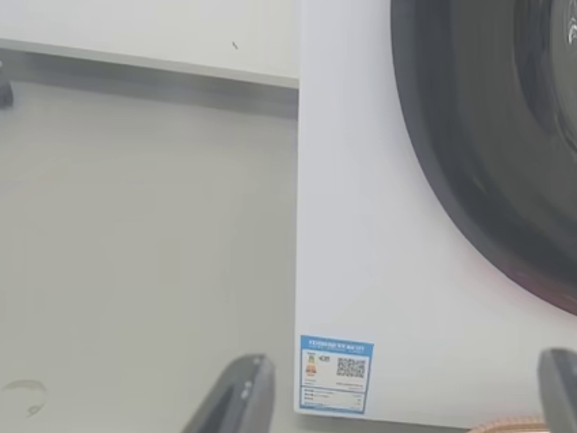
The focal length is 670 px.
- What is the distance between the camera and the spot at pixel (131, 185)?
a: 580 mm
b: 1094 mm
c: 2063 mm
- b
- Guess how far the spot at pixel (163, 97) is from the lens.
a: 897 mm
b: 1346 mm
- b
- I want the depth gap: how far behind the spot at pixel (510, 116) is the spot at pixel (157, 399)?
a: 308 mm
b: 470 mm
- a
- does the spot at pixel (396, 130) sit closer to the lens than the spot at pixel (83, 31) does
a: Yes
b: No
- a
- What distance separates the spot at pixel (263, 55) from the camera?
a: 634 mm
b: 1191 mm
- b
